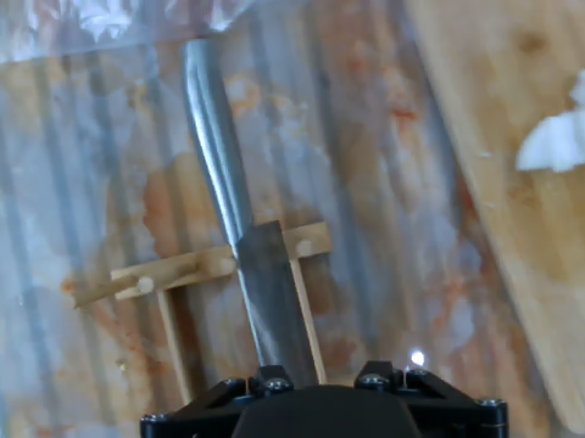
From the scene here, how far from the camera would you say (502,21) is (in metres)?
0.370

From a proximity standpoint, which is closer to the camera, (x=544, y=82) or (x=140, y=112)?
(x=544, y=82)

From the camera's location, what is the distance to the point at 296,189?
401 millimetres

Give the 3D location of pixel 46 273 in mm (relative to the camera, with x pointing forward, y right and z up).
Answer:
(419, -180, -40)

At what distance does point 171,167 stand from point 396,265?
179mm

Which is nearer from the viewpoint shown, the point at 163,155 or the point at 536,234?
the point at 536,234

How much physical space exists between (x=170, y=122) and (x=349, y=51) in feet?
0.457

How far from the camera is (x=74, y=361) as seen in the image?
0.418 meters

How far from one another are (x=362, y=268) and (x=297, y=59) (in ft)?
0.520

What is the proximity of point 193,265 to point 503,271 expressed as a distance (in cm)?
21.7

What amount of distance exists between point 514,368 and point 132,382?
0.279 meters

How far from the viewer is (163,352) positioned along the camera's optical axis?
1.349 ft

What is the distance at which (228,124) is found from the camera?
30.8cm

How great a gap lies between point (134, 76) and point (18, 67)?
3.35 inches

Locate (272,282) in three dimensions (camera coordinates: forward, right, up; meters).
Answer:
(0.328, -0.012, -0.038)

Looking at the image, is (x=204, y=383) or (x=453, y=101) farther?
(x=204, y=383)

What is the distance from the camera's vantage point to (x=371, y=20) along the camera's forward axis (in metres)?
0.394

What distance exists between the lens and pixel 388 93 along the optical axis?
394 millimetres

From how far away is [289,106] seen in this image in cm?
40.1

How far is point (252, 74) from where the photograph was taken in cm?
40.2

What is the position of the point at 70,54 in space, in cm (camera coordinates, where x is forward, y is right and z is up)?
(41.3, -16.0, 11.9)
